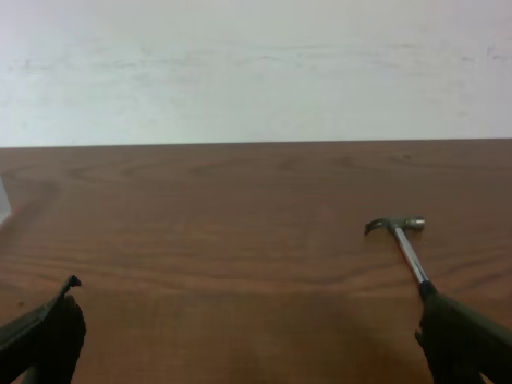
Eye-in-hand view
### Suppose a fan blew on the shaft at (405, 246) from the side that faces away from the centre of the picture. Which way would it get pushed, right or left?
left

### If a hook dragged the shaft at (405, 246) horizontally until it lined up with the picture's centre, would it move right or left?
left

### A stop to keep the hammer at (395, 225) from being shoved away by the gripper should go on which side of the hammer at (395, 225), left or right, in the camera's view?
right

